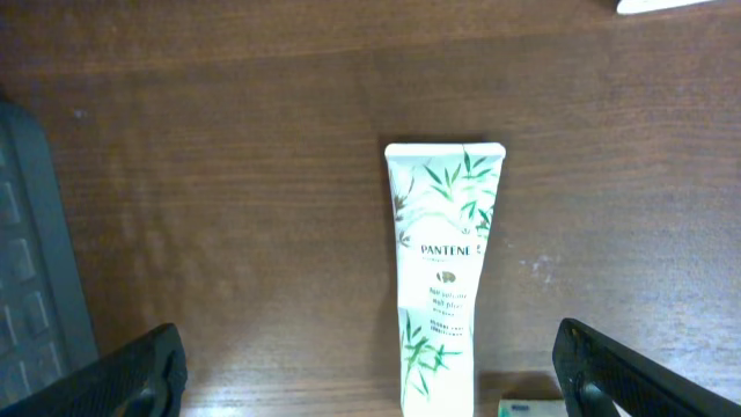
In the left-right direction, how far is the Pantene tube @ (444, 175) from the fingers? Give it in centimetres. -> Right by 4.6 centimetres
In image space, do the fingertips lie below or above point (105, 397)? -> Above
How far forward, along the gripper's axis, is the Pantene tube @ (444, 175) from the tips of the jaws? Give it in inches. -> 6.0 inches
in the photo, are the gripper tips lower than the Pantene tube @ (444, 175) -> Yes
